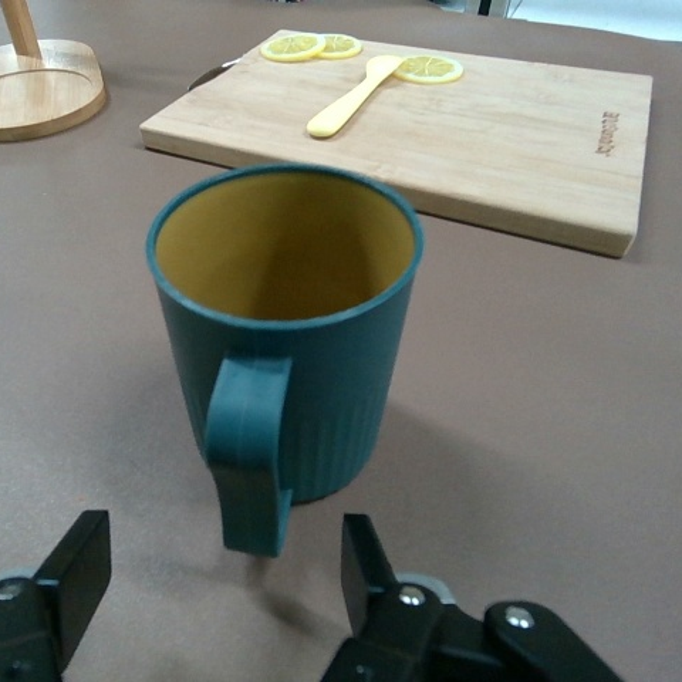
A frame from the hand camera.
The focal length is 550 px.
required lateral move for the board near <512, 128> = Right
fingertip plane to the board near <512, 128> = 9.2 in
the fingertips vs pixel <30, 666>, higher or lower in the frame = Higher
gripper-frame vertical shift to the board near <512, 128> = 7.6 in up
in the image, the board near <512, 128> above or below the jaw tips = Above
